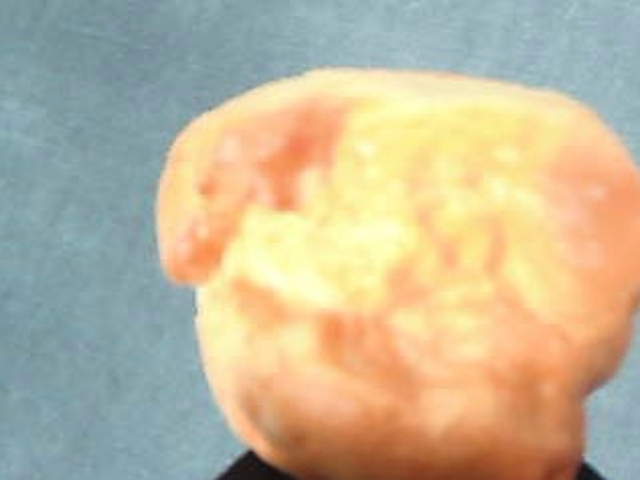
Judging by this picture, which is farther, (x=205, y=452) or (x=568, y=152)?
(x=205, y=452)

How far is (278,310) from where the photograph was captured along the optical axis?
8.5cm

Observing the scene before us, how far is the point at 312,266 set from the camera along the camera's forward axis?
0.278 feet

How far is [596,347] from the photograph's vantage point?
8.2cm

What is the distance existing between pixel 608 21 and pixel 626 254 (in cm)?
27.3

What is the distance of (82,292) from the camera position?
1.206 ft

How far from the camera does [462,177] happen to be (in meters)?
0.085

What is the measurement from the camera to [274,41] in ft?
1.207

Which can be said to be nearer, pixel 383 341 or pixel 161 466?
pixel 383 341

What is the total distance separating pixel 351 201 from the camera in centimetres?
8.6

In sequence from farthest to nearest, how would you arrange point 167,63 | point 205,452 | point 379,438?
point 167,63 > point 205,452 > point 379,438

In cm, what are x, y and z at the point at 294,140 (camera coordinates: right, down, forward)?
(-0.2, -1.0, 9.1)

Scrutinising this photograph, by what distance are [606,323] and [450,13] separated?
285 millimetres

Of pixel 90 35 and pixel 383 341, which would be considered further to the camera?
pixel 90 35

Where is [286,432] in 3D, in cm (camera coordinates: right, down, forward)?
(-0.3, 1.8, 8.5)

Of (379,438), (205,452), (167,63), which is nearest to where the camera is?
(379,438)

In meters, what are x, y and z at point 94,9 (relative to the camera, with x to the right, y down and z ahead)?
(-0.095, -0.098, 0.395)

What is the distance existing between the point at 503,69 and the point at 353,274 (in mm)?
272

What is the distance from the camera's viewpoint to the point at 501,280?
0.081 m

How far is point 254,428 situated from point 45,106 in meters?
0.329

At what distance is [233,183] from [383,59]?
27.3 centimetres

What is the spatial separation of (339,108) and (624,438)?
0.793 feet

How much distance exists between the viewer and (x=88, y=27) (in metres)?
0.394
